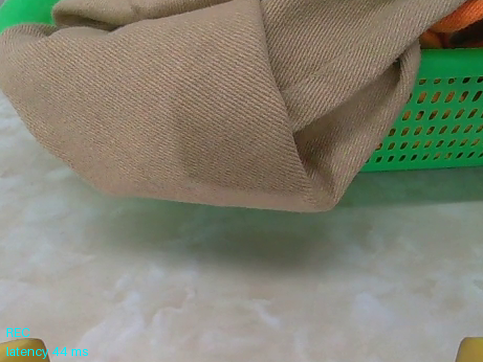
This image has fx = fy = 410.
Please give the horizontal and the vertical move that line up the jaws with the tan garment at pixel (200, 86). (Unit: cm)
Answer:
2 cm left, 5 cm up
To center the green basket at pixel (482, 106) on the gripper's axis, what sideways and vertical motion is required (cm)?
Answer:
12 cm right, 3 cm up
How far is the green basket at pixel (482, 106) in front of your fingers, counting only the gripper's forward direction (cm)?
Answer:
around 14 cm
